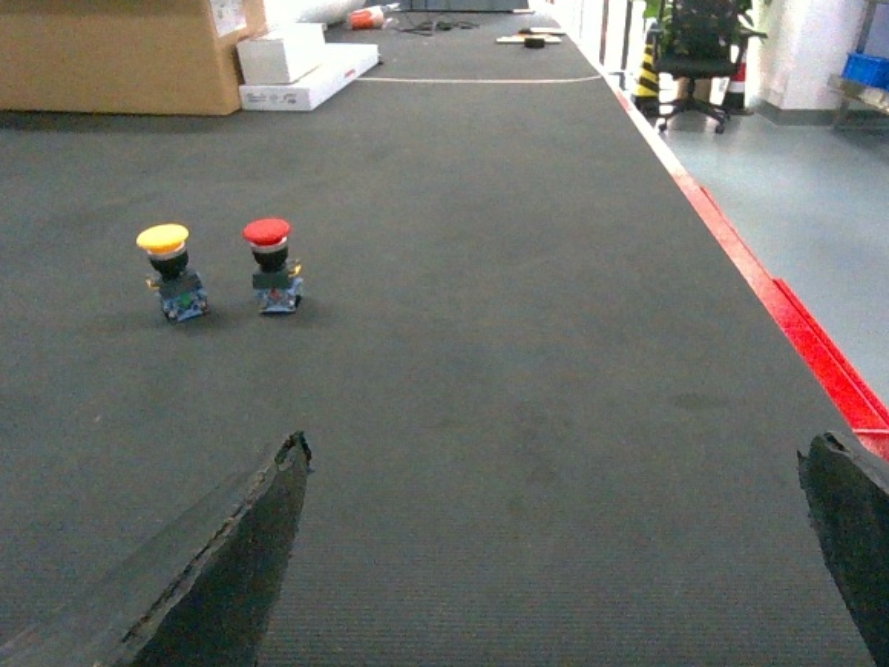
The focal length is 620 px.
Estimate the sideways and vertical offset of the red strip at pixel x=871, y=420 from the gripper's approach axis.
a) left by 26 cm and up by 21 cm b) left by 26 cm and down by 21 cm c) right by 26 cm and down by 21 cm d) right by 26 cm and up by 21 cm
c) right by 26 cm and down by 21 cm
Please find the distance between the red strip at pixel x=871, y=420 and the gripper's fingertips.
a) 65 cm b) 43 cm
b) 43 cm
